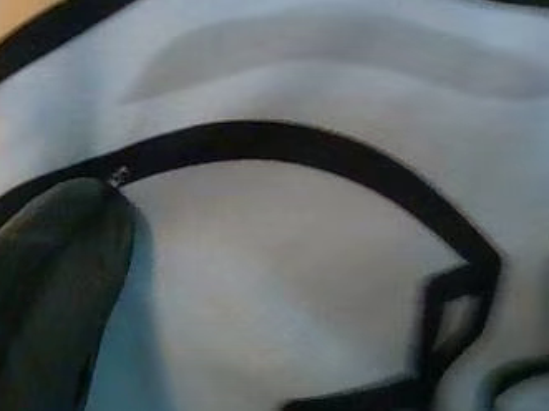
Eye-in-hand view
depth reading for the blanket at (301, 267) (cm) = 10.4
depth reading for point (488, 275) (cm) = 10.6
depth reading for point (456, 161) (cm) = 10.4
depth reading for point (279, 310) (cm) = 10.3
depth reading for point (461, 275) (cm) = 10.5
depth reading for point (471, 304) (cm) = 10.6
